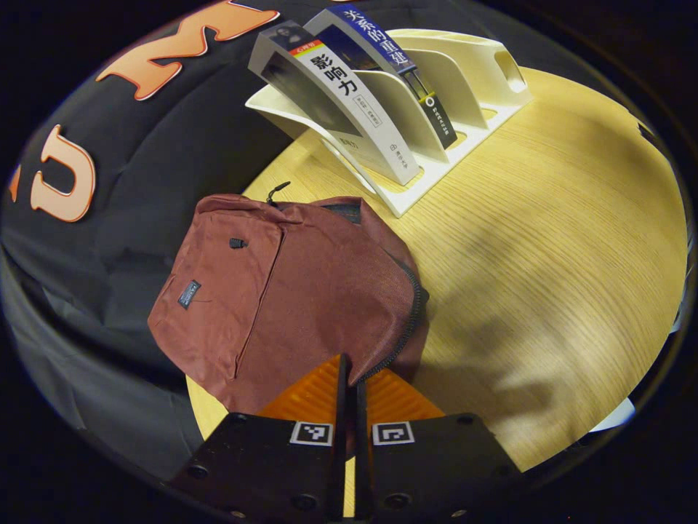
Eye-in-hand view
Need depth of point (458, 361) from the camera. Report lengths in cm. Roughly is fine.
The depth is 14 centimeters.
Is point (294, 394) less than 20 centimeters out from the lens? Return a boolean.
True
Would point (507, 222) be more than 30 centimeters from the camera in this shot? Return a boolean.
False
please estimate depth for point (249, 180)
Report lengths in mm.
Its depth is about 485 millimeters.
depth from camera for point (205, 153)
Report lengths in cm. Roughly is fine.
About 38 centimeters.
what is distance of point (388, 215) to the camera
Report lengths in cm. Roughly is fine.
Roughly 22 centimeters.
